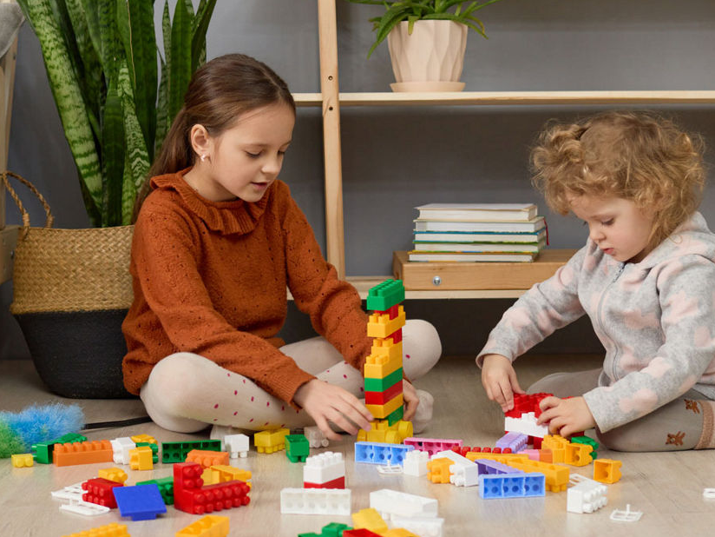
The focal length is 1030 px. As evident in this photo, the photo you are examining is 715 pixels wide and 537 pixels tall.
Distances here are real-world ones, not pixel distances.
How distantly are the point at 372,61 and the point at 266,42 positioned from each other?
0.77 feet

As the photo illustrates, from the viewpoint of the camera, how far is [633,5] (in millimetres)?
2288

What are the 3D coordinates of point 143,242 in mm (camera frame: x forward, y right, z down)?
(1608, -337, -40)

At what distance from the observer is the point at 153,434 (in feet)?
5.30

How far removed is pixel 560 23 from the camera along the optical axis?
2.28 meters

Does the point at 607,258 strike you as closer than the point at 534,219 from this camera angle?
Yes

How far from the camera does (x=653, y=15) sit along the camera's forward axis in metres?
2.29

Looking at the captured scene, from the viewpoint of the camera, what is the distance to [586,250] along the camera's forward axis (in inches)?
63.8

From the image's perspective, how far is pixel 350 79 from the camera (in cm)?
227

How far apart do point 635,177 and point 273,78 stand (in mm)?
573

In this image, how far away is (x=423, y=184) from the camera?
230 centimetres

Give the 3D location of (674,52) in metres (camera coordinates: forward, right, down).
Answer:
(2.30, 0.70, -0.47)

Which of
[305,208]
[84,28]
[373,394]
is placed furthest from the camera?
[305,208]

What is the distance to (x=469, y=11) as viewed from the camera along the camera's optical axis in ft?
6.56

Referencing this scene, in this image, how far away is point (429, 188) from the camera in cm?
230

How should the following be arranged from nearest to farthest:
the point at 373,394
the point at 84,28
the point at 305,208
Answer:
the point at 373,394
the point at 84,28
the point at 305,208

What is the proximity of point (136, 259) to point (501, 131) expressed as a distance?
0.99 m

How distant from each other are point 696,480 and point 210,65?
0.94 m

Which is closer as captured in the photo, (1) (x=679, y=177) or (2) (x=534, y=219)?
(1) (x=679, y=177)

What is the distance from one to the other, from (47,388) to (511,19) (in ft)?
4.12

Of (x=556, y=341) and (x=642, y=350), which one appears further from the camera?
(x=556, y=341)

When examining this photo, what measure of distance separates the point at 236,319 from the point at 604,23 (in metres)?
1.14

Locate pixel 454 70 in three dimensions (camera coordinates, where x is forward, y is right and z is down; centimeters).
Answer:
(202, 19, -39)
